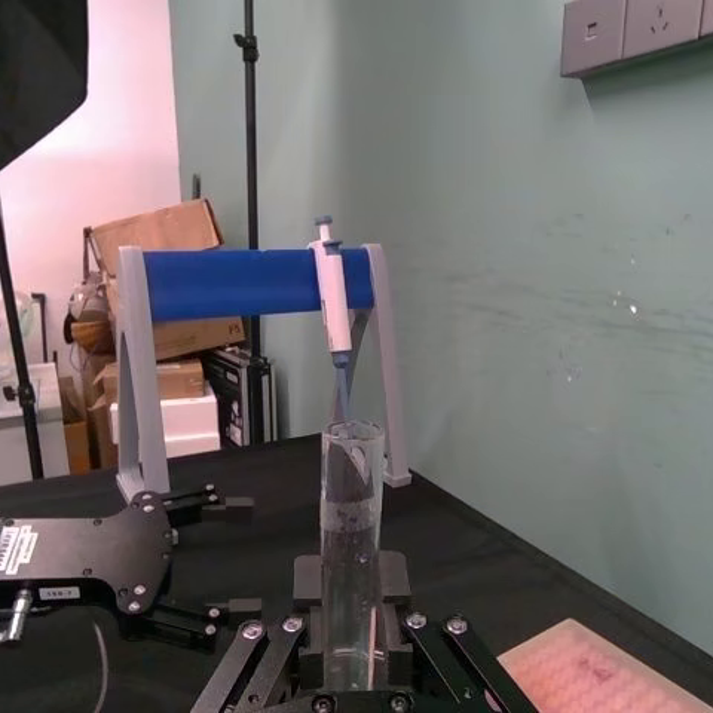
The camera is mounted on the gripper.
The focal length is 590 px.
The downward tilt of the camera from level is 13°.
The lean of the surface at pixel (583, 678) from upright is 89°.
